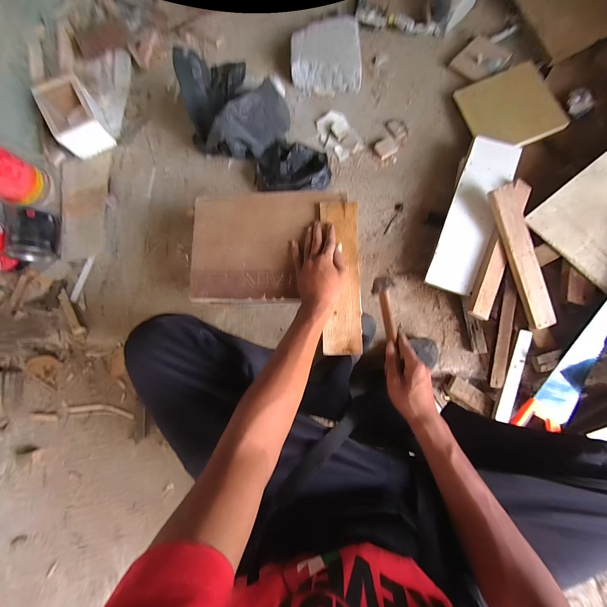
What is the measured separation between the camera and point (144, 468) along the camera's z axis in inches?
29.37

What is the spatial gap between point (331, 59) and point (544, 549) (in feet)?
3.752

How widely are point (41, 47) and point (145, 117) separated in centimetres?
39.0

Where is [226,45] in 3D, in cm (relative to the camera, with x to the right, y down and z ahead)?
(-25.1, -83.7, 86.1)

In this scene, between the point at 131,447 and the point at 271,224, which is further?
the point at 131,447

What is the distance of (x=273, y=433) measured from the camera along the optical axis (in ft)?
1.043

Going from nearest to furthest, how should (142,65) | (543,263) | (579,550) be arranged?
(579,550) < (543,263) < (142,65)

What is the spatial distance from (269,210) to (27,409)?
952 millimetres

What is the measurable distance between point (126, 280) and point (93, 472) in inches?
22.21

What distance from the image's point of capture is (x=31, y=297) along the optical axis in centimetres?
78.5

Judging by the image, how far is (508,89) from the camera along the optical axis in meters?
0.709

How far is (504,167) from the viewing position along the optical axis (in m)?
0.658

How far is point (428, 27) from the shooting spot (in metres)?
0.779

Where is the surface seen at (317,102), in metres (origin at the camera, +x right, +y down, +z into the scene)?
(0.044, -0.617, 0.813)

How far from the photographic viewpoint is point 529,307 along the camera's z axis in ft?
2.048

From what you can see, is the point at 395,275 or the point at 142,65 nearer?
the point at 395,275

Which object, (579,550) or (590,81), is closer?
(579,550)

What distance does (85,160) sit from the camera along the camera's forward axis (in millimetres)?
841

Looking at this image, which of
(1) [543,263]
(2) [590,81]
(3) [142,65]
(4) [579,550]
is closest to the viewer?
(4) [579,550]

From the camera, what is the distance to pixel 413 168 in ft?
2.436

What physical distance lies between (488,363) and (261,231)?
0.625 metres

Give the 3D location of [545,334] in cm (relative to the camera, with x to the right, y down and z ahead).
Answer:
(56.9, 7.3, 62.3)

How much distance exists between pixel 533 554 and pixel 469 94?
3.266 feet
